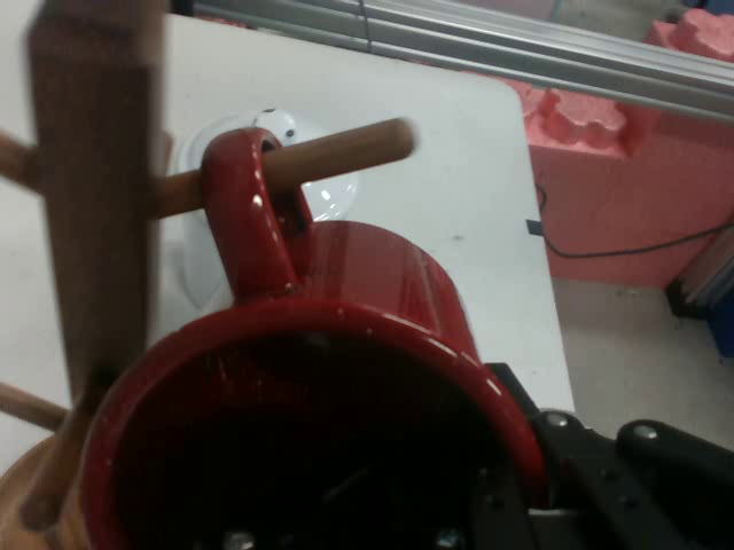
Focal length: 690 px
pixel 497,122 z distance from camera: 69.4 cm
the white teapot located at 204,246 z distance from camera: 42.5 cm
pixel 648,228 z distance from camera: 131.1 cm
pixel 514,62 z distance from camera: 94.8 cm
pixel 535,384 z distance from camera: 50.0 cm
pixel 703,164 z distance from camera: 118.5 cm
